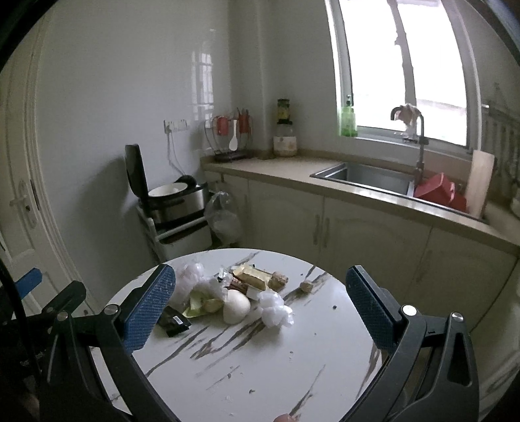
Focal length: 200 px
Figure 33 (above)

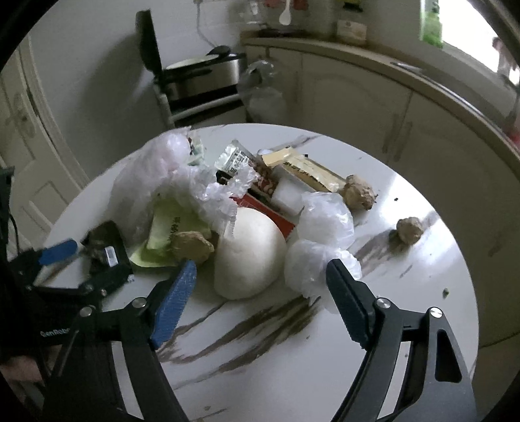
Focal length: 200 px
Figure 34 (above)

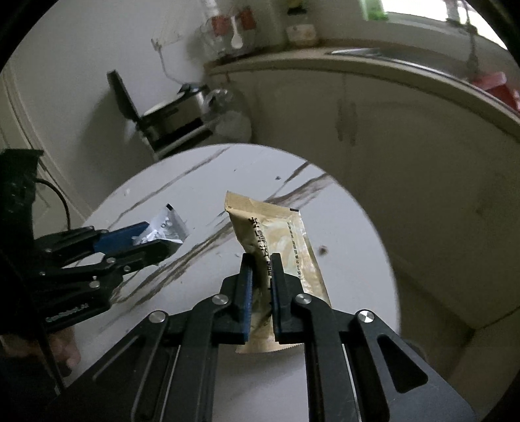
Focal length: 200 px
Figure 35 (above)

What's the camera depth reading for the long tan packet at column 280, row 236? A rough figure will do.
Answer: 0.13 metres
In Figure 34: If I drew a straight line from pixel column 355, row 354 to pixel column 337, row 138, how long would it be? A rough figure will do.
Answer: 0.67 metres
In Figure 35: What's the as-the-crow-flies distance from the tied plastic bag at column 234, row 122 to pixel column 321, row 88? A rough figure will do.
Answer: 0.39 metres
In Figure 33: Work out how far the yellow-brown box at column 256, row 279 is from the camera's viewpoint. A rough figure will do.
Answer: 0.40 metres
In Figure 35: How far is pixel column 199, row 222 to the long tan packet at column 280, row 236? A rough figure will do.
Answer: 0.14 metres
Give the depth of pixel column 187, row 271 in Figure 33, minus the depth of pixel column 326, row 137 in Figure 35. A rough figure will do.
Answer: -0.22 metres
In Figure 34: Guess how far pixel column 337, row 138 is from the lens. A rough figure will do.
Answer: 0.64 metres
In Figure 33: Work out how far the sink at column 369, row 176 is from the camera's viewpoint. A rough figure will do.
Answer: 1.02 metres
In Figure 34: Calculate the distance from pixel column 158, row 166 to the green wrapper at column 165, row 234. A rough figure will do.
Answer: 0.06 metres
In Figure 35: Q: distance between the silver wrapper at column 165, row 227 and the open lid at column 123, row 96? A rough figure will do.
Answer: 0.80 metres
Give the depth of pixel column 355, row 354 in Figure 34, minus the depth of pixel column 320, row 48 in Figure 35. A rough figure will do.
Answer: -0.54 metres
